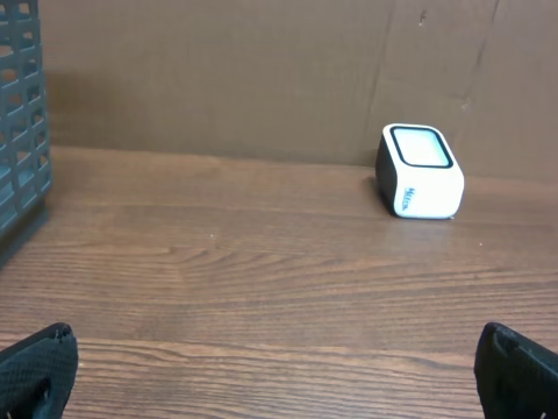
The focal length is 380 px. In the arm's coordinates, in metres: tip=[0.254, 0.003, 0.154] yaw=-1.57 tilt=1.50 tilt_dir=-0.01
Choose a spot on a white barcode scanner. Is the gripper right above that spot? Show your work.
White barcode scanner: at (416, 169)
Spot straight below the gripper: below the picture
Offset right in the picture ≈ 0.195 m
Offset up in the picture ≈ 0.368 m
Picture right, in the arm's axes = (cos(yaw), sin(yaw)) = (cos(-1.57), sin(-1.57)) = (0.001, -1.000)
Picture up, in the arm's axes = (-sin(yaw), cos(yaw)) = (1.000, 0.001)
Move = offset right * picture right + offset up * picture up = 0.195 * (0.001, -1.000) + 0.368 * (1.000, 0.001) = (0.368, -0.195) m
Goal = tip + move = (0.254, 0.003) + (0.368, -0.195) = (0.622, -0.192) m
Distance to move = sqrt(0.368^2 + (-0.195)^2) = 0.416 m
Lined up (within 0.02 m)? 0.416 >= 0.02, so no
